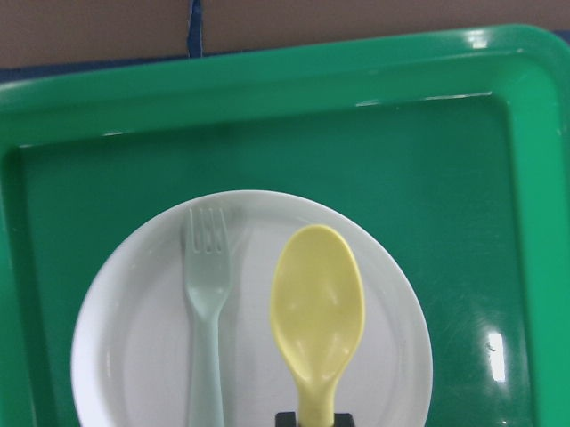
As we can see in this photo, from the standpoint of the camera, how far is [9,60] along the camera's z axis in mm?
222

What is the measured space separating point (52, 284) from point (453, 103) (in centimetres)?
23.7

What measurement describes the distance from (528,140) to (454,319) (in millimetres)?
102

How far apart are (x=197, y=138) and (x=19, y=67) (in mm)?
105

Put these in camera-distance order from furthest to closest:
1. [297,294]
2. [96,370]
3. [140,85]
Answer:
[96,370]
[140,85]
[297,294]

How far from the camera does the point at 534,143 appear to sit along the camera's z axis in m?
0.213

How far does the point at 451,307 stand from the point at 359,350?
0.055 metres

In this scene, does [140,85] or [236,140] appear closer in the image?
[140,85]

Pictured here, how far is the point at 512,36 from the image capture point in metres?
0.191

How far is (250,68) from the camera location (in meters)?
0.189

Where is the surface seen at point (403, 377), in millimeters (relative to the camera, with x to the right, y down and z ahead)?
(61, 83, 212)

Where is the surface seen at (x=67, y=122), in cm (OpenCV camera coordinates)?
(-11.0, -4.7, 20.9)

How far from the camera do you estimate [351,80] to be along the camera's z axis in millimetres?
202

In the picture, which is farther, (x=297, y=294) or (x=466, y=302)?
(x=466, y=302)

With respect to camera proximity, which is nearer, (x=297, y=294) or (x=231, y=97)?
(x=297, y=294)

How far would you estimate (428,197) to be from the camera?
0.222 m

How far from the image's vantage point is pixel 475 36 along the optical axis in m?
0.190

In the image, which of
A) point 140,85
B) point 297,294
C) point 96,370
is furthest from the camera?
point 96,370

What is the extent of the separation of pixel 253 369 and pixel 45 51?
0.203 m

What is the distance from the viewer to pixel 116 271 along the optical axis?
0.213 m

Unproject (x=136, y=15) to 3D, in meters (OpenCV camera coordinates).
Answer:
(-0.080, -0.108, 0.222)

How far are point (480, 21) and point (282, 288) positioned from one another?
180mm

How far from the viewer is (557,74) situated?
0.637ft
